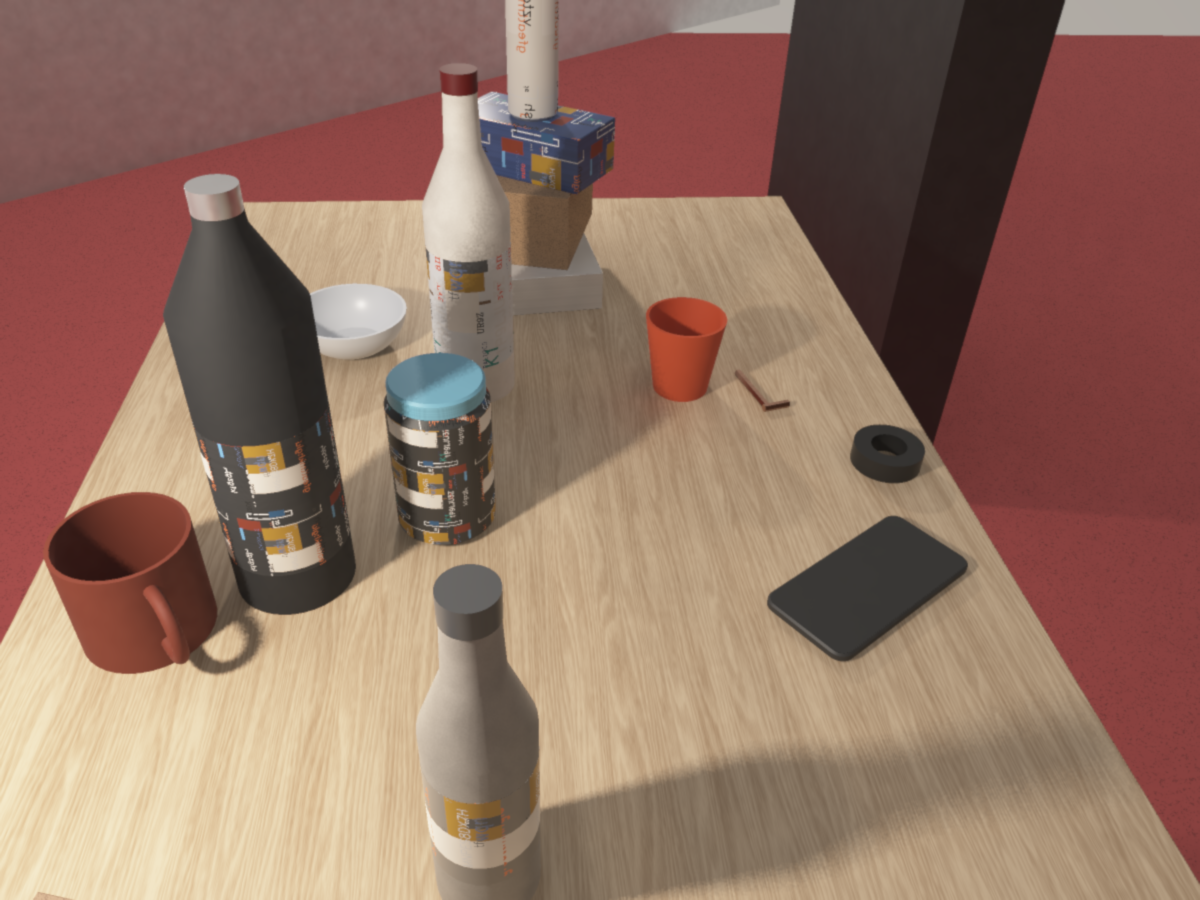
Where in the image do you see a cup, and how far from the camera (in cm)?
(680, 354), 90.6 cm

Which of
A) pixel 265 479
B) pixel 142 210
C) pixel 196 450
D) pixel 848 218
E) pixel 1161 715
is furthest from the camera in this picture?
pixel 142 210

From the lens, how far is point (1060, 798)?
0.612m

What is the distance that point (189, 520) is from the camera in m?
0.665

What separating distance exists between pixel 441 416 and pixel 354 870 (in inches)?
11.85

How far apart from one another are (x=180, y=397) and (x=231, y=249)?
41.3cm

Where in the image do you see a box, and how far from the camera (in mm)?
(547,145), 1006 mm

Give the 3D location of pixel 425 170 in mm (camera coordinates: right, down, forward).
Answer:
(-606, -970, 3385)

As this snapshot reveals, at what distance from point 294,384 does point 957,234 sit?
1401mm

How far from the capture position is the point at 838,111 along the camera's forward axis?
2.014 m

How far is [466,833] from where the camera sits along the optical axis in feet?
1.592

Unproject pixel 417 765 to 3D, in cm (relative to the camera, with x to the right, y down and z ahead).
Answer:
(-11.5, 20.0, 61.7)

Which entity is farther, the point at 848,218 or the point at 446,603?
the point at 848,218

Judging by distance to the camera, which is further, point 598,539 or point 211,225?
point 598,539

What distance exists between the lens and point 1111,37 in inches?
200.62

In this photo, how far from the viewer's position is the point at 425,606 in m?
0.725

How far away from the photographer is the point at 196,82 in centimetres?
333.4

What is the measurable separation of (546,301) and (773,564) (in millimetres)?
437

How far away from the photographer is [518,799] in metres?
0.481
